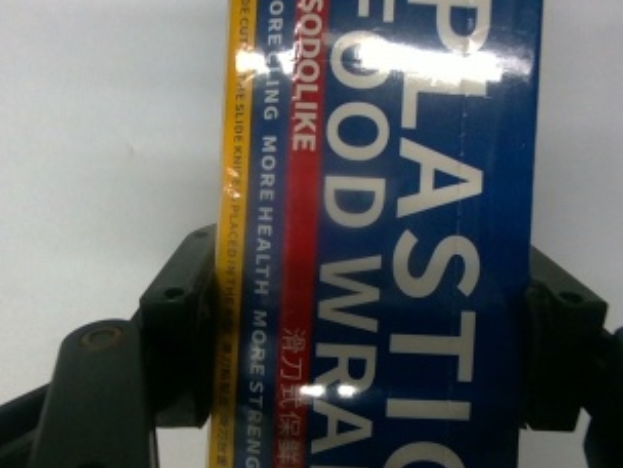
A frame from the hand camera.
which nearer the surface at <570, 68> vs the surface at <527, 263> = the surface at <527, 263>
the surface at <234, 245> distance to camera = 2.8 in
estimated depth of the surface at <89, 81> = 5.7 in
true distance the surface at <257, 378> to the surface at <570, 68> = 5.2 in
the surface at <496, 286> camera distance = 2.7 in
measured depth of the surface at <257, 378> = 2.8 in
the surface at <496, 286> distance from the surface at <234, 245> = 1.6 in
